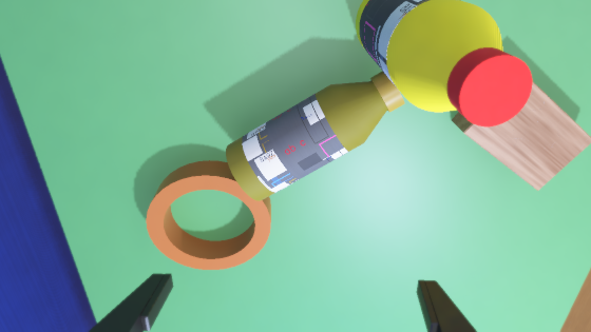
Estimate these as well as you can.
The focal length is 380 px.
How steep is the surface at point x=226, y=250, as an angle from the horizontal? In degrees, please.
90
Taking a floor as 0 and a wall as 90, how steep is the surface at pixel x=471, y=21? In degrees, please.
64
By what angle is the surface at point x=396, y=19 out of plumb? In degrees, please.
0
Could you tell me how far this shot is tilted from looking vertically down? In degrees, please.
31
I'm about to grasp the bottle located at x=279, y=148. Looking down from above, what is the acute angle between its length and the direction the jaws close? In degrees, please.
32
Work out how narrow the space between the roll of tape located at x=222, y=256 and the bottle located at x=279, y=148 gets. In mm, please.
6
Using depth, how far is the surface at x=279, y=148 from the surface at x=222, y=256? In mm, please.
139
